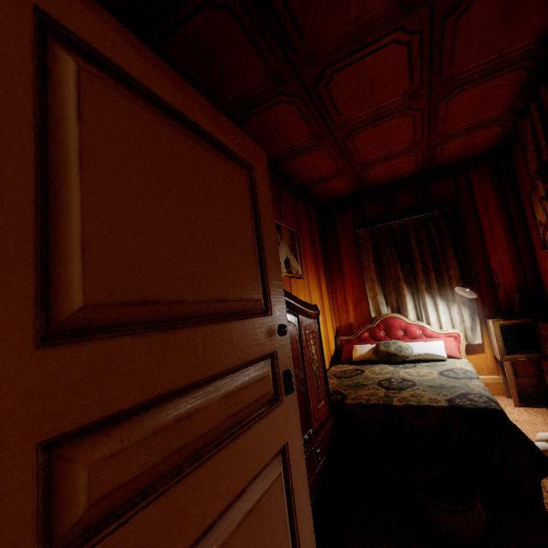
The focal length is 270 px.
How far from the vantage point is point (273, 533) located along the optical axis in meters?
0.94

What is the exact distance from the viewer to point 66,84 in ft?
1.96

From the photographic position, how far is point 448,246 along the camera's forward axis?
3.46 metres

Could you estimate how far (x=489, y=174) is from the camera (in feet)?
11.2

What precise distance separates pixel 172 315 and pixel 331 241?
3.85m

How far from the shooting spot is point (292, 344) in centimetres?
168

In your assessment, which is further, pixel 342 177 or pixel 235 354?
pixel 342 177

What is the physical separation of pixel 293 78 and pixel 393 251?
263 centimetres

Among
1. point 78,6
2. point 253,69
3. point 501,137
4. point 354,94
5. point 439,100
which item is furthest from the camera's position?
point 501,137

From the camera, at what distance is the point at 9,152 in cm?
48

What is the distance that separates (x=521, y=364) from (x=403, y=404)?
224cm

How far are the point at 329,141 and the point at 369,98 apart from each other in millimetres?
586

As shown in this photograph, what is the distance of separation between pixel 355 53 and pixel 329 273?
2.93 m

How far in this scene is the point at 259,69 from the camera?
6.10ft

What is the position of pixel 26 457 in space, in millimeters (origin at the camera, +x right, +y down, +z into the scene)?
(-393, 292, 436)

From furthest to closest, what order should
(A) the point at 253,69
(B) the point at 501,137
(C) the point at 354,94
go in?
(B) the point at 501,137, (C) the point at 354,94, (A) the point at 253,69

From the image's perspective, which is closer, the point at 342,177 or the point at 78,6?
the point at 78,6

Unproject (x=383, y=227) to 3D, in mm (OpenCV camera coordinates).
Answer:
(1552, -663, 3895)

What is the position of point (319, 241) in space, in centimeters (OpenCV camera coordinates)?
(71, -50, 427)

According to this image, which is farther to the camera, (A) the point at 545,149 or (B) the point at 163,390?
(A) the point at 545,149

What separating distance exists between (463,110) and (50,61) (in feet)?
10.3

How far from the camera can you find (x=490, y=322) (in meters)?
3.10

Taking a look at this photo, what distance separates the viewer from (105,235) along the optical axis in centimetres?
61
